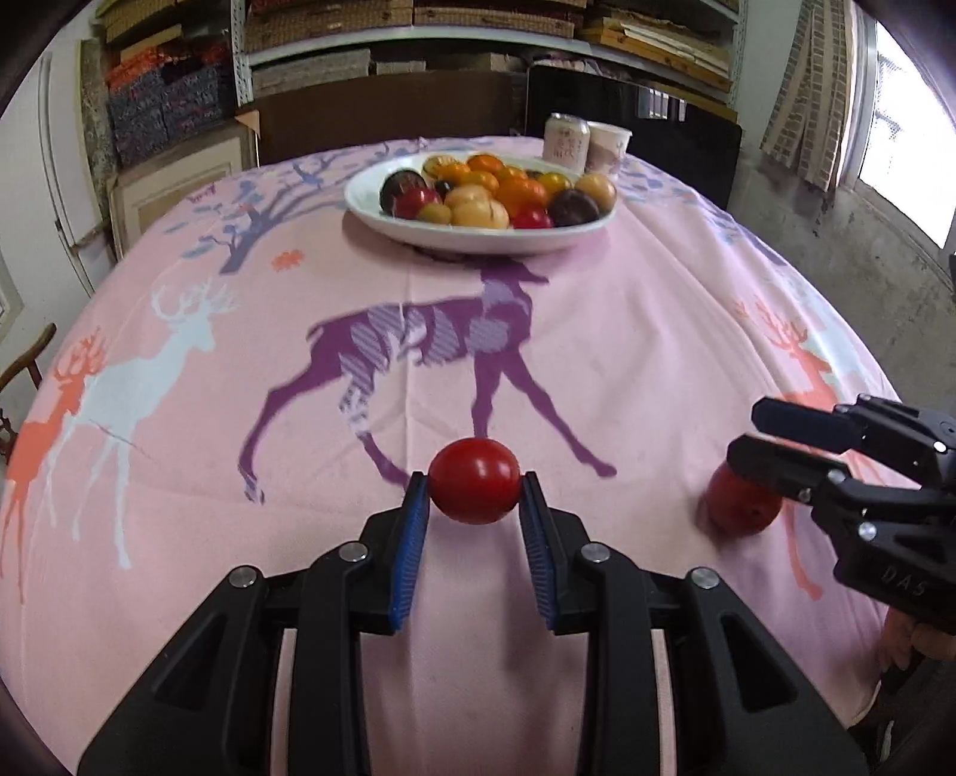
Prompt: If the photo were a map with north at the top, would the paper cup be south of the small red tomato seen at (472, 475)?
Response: no

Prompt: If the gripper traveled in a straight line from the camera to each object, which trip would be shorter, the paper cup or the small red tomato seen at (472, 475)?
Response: the small red tomato

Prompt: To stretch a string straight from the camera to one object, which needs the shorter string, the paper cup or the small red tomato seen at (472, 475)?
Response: the small red tomato

